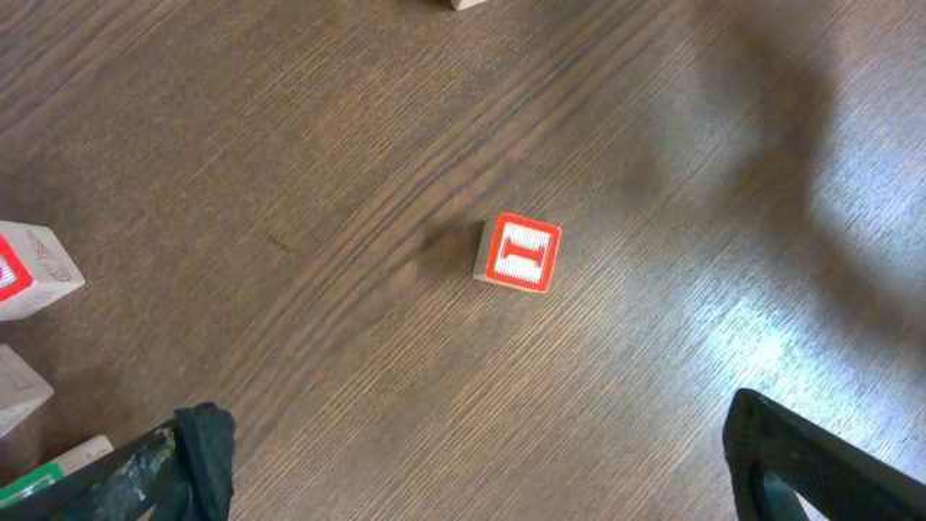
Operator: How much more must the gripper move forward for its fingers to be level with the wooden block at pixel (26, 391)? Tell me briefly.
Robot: Something like 7.9 centimeters.
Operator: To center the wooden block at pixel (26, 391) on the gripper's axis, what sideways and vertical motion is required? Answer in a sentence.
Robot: Shift 18.1 centimeters left and 6.2 centimeters down.
